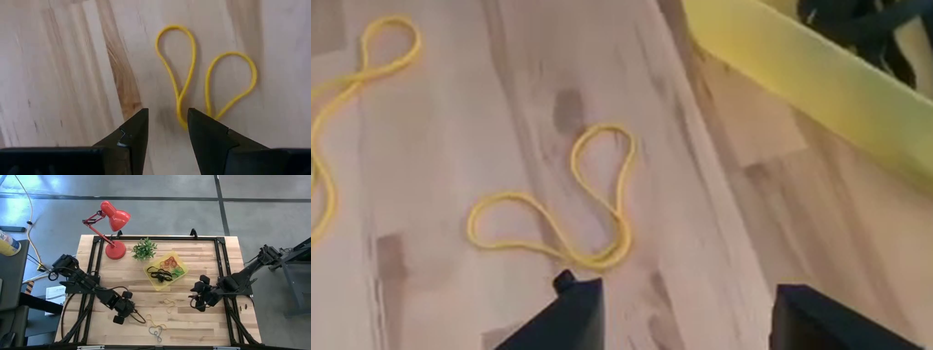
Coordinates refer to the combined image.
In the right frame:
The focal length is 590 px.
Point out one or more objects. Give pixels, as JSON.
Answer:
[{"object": "long yellow band", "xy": [333, 92]}]

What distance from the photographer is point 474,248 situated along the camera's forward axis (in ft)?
0.967

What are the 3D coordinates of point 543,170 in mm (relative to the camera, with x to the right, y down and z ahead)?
(-40, -2, 309)

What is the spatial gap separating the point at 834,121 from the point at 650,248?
10.9cm

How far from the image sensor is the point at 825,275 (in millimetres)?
268

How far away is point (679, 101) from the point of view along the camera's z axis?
31.7cm

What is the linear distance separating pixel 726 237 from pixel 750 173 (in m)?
0.036

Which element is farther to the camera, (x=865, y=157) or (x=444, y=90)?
(x=444, y=90)

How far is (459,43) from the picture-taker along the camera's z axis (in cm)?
35.1

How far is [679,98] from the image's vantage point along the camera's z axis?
31.8 centimetres

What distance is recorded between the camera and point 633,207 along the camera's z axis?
0.964 ft

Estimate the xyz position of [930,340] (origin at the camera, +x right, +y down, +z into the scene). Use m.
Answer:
(0.134, 0.071, 0.251)

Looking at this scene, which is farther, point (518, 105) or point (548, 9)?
point (548, 9)

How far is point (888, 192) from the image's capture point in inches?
11.08

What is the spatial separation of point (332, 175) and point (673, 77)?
0.191 metres

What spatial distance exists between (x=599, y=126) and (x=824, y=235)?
12.6 centimetres

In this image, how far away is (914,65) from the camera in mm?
307
